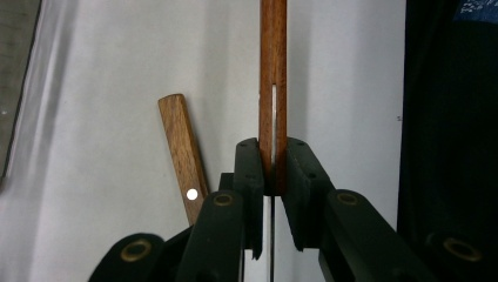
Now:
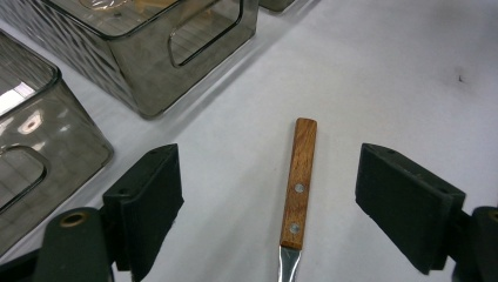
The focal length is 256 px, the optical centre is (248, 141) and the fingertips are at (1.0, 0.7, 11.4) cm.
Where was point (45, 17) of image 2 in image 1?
out of view
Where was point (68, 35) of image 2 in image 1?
out of view
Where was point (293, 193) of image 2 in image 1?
[187, 202]
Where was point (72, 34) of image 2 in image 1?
out of view
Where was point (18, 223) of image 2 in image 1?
out of view
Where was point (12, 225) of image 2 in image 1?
out of view
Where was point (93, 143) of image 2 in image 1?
out of view
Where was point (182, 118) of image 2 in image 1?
[33, 170]
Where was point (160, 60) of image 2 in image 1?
out of view
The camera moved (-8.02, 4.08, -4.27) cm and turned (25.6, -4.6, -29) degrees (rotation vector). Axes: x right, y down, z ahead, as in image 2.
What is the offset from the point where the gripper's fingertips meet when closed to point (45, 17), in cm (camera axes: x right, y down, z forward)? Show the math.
Same point in image 1: out of view, so can't triangulate
Depth by eye: about 17.3 cm
Right of the camera: about -13.9 cm
Down from the camera: about -8.5 cm
Offset = (right, down, depth) - fingertips = (-13.9, -8.5, 17.3) - (1.0, 0.7, 11.4) = (-14.9, -9.2, 5.9) cm
Between the fingers? no
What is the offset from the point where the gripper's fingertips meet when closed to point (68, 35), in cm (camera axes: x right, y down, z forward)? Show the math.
Same point in image 1: out of view, so can't triangulate
Depth by eye: about 17.1 cm
Right of the camera: about -12.2 cm
Down from the camera: about -7.1 cm
Offset = (right, down, depth) - fingertips = (-12.2, -7.1, 17.1) - (1.0, 0.7, 11.4) = (-13.2, -7.8, 5.7) cm
Between the fingers? no
